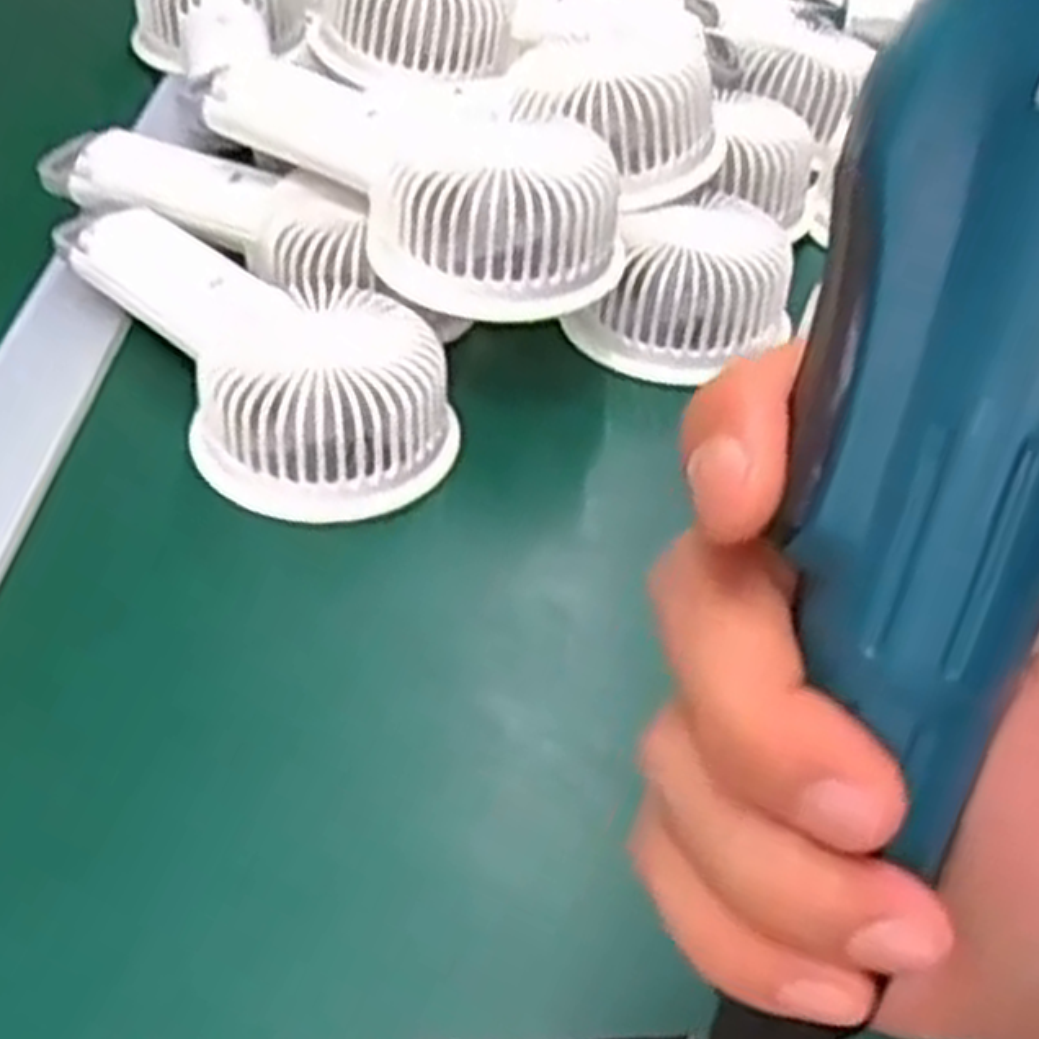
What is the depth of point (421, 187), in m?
0.453
